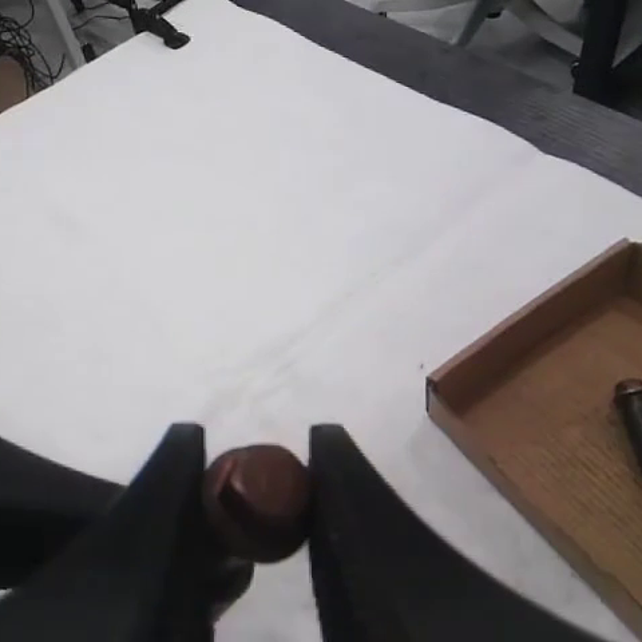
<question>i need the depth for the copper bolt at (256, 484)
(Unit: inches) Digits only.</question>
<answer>4.1</answer>
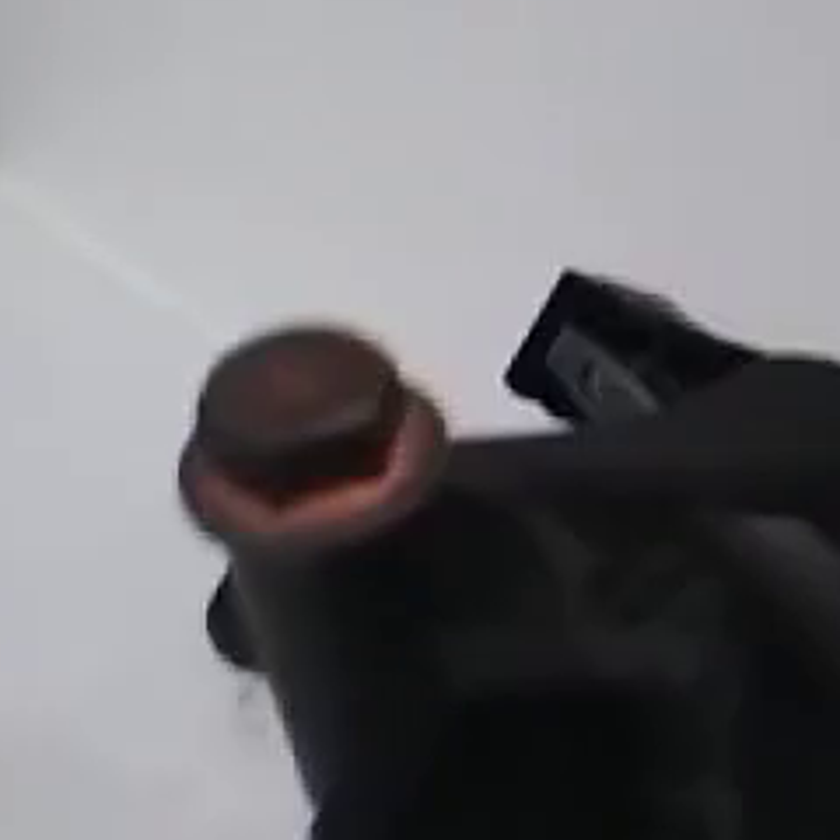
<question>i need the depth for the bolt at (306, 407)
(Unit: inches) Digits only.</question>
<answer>5.1</answer>
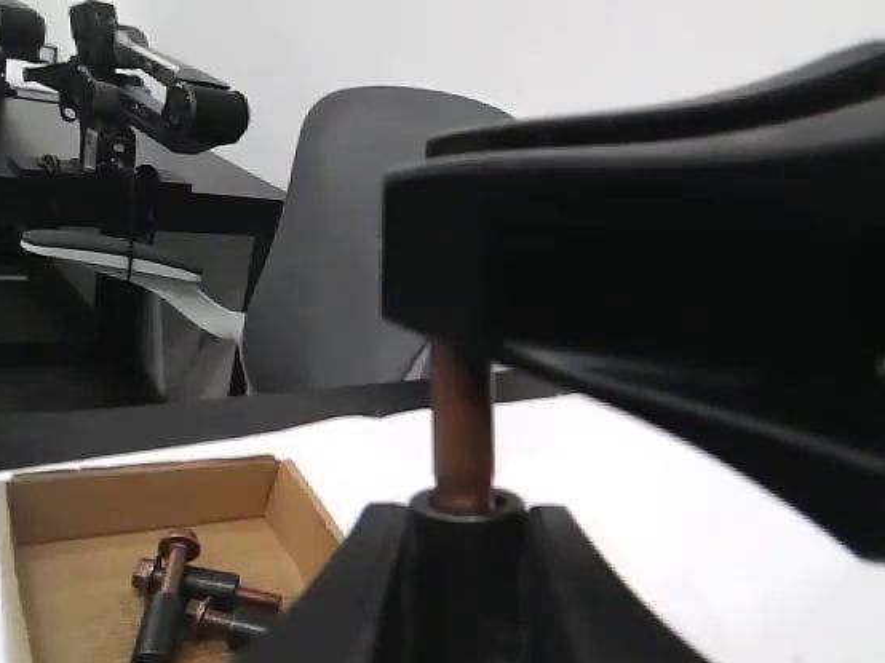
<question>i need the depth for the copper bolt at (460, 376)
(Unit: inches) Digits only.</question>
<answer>4.3</answer>
